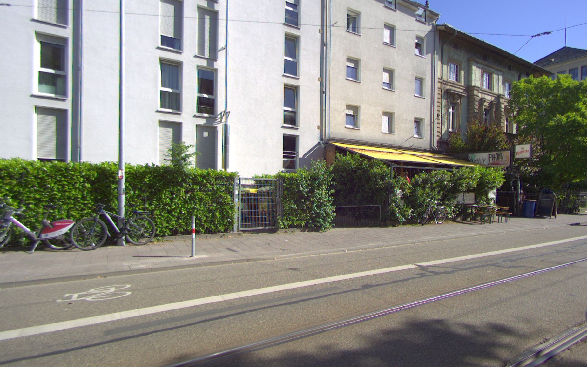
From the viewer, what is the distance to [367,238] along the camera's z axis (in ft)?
32.3

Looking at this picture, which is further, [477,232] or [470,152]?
[470,152]

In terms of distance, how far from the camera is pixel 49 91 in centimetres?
1222

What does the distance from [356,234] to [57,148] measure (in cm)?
1182

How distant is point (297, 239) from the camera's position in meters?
9.32

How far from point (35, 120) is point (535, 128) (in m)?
30.2

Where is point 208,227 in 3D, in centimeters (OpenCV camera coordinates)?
(-253, 126, 929)

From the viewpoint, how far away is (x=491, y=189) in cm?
1715

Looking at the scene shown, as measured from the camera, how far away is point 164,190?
8.69m

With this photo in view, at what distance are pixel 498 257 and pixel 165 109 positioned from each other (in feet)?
43.9

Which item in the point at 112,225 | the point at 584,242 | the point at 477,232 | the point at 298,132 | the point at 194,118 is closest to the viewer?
the point at 112,225

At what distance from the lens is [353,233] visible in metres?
10.5

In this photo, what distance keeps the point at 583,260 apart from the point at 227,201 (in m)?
8.75

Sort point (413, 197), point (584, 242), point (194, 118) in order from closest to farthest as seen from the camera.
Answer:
point (584, 242)
point (413, 197)
point (194, 118)

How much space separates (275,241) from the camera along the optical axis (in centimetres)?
887

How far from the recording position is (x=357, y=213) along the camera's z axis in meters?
14.5

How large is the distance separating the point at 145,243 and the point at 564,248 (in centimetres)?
1080

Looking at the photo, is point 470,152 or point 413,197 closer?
point 413,197

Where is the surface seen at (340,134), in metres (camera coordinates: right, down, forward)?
(2.85, -2.89, 19.11)

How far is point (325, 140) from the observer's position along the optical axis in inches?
688

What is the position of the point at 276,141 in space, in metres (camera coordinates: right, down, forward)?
(-0.94, -2.20, 16.93)

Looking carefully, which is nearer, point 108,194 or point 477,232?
point 108,194

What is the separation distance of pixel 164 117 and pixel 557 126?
24.0 m
